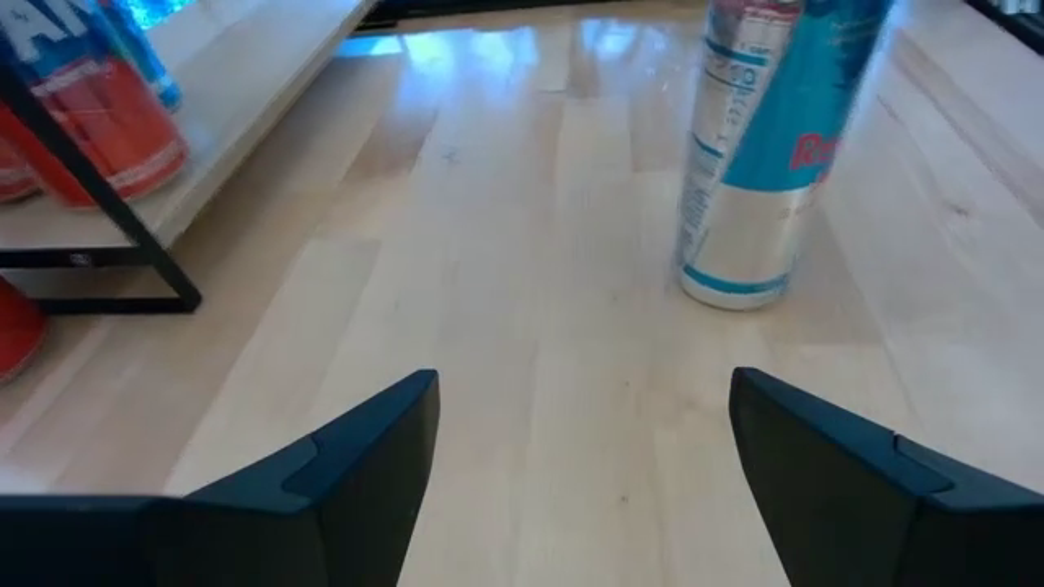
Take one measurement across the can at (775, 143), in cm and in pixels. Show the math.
Physical size ≈ 5.1 cm
Edge pixels: (695, 114), (831, 164)
Apparent size = √((831 - 695)² + (164 - 114)²) = 145 px
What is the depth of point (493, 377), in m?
0.222
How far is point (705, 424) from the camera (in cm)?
19.7
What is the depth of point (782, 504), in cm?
8.5
